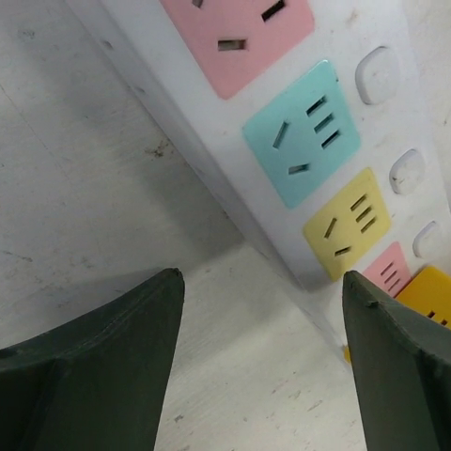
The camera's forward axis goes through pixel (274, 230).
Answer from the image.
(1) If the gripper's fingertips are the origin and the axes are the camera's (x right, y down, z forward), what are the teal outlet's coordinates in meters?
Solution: (0.013, -0.046, -0.030)
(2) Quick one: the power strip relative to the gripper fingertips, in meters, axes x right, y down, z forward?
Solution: (0.005, -0.056, -0.041)
